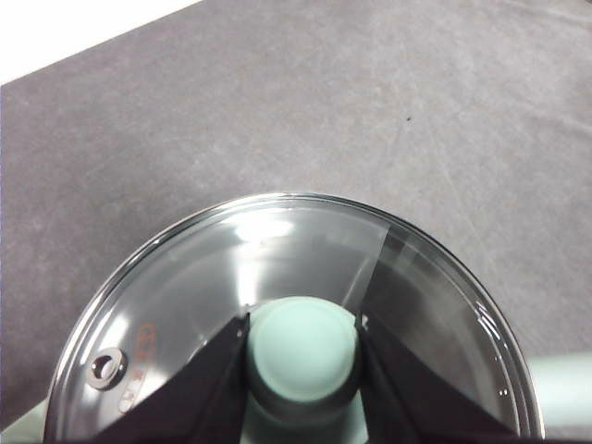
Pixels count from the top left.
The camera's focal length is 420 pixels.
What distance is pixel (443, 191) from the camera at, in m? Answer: 0.379
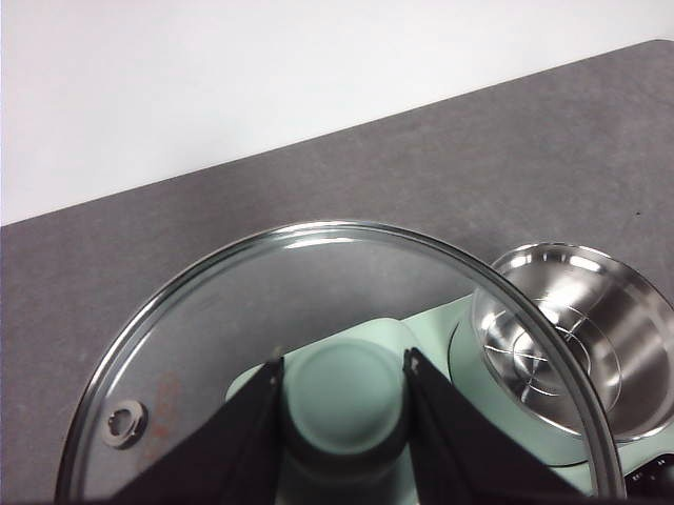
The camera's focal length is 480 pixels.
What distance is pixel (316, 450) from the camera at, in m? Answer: 0.097
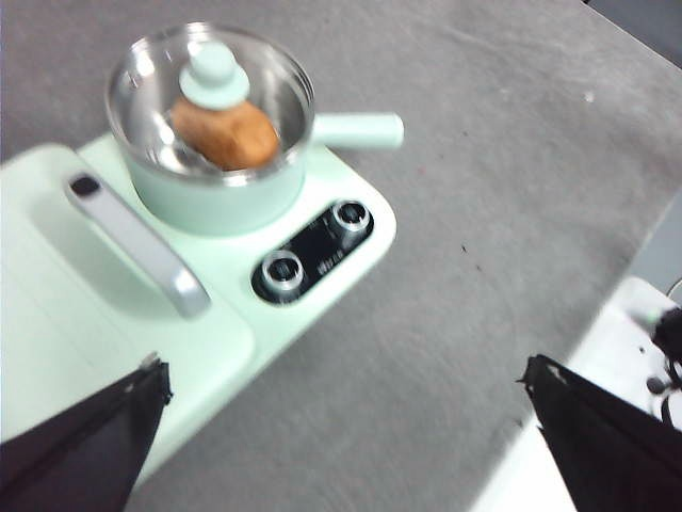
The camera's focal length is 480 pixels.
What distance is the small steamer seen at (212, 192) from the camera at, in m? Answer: 0.356
